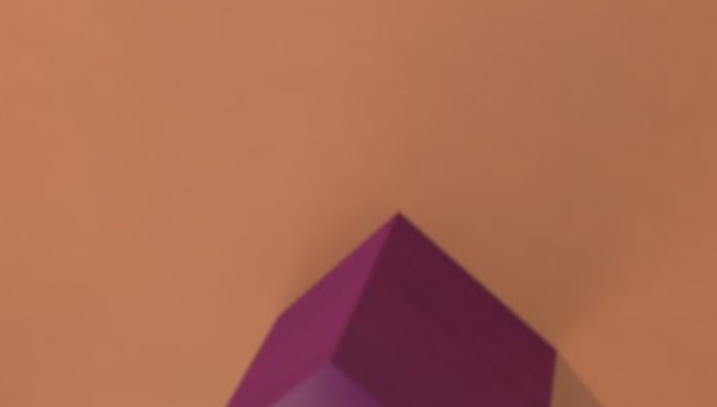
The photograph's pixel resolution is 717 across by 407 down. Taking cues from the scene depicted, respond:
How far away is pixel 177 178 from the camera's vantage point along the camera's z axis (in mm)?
148

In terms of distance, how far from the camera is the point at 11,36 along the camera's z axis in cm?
14.2

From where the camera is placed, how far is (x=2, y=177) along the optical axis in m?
0.162

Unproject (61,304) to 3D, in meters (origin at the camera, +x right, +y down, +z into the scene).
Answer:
(-0.065, 0.022, 0.177)

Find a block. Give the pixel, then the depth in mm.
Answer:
(409, 380), 115 mm

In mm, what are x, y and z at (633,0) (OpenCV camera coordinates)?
(37, -28, 109)

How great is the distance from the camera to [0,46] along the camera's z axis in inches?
5.67

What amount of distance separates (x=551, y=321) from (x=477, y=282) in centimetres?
1.5

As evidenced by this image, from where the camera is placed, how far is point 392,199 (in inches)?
5.39

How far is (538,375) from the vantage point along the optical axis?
13.6cm

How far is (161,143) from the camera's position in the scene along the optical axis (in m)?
0.145

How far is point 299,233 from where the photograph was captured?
0.482 feet
